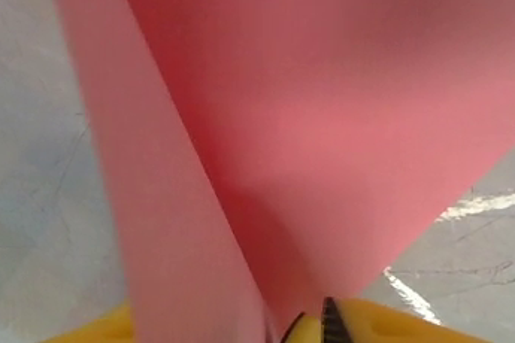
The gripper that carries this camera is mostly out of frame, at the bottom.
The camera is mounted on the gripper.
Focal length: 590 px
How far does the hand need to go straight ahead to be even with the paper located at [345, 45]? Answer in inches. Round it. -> The paper located at [345, 45]: 1 in.
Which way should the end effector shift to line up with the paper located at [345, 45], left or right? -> From what I can see, right.
